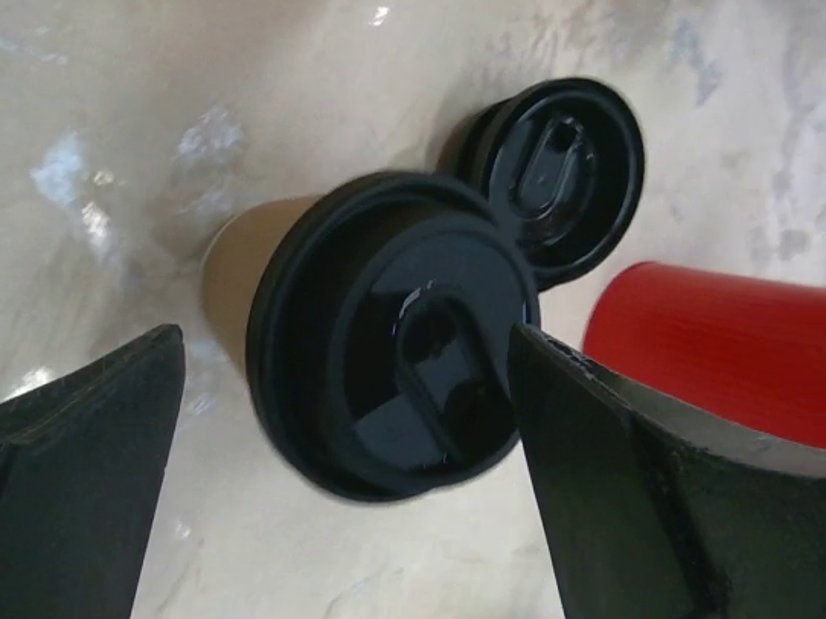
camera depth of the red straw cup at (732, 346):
28 cm.
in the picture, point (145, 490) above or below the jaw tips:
Below.
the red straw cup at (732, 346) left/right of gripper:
Right.
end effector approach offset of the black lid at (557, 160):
13 cm.
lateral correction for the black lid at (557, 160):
Right.
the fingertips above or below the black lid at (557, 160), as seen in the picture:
Below.
